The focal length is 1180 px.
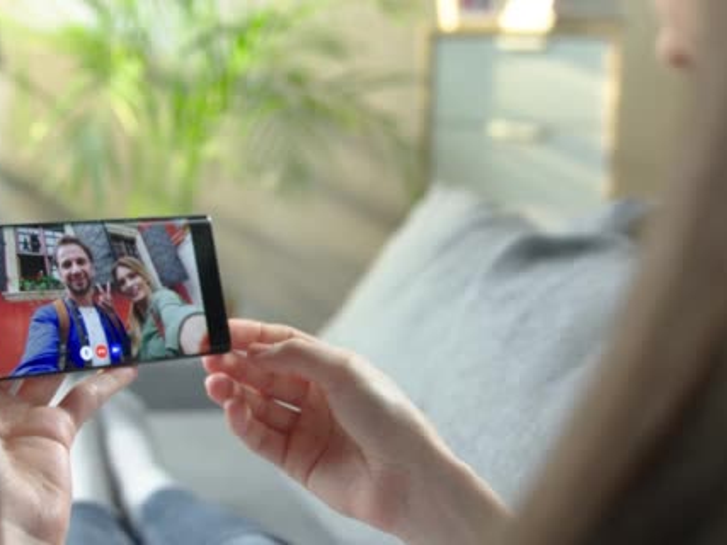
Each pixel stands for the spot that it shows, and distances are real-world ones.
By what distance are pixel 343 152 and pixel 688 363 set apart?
2.89 meters

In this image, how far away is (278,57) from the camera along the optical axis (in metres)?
2.95

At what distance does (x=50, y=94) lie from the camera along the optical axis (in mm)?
3051

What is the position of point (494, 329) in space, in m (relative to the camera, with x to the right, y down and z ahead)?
(0.12, 0.05, 1.11)

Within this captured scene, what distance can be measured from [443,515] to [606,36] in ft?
7.51

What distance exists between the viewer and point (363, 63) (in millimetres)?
3144

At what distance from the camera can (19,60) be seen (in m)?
3.02

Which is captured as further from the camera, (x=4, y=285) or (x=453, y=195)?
(x=453, y=195)

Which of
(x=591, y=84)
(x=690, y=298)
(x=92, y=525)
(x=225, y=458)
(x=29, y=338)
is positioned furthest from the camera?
(x=591, y=84)

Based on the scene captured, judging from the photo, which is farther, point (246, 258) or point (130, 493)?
point (246, 258)

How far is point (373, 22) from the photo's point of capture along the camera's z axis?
3127mm

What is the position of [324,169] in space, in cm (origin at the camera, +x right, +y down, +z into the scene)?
(-11, -28, 319)

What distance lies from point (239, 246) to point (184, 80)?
1.76 feet

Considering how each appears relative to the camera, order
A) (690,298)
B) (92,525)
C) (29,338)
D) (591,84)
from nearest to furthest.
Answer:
(690,298) → (29,338) → (92,525) → (591,84)

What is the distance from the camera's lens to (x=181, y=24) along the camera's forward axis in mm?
2663

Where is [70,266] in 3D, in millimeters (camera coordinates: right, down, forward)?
(-211, -4, 844)

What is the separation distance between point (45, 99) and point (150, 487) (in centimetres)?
209

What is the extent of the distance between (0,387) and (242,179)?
2.35m

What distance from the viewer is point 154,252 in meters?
0.88

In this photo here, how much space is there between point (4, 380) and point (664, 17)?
54 centimetres

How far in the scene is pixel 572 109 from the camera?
2.92 meters

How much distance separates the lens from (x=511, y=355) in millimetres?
1052

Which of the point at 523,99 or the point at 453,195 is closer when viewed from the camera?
the point at 453,195
